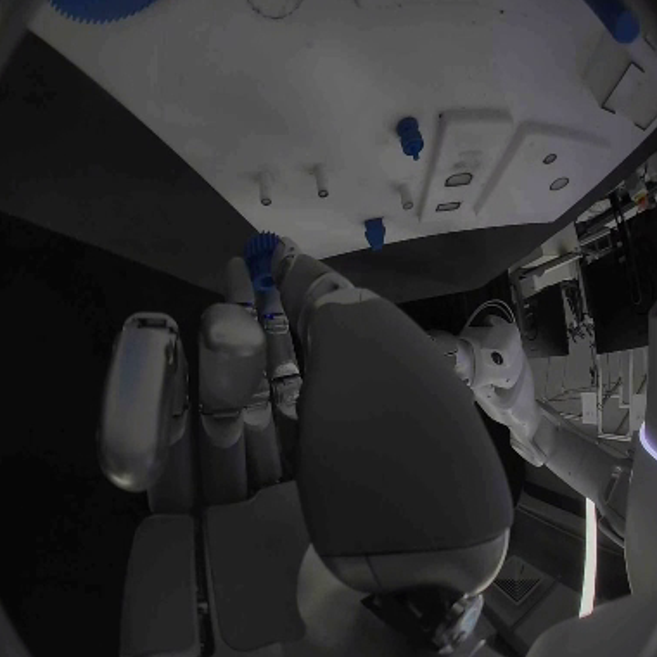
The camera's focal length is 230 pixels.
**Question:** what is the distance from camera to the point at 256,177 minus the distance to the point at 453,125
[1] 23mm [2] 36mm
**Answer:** 2

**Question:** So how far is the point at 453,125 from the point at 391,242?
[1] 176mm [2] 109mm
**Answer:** 1

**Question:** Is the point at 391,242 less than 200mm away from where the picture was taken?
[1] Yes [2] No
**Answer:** 2

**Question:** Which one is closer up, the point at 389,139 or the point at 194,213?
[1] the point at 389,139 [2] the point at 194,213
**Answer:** 1

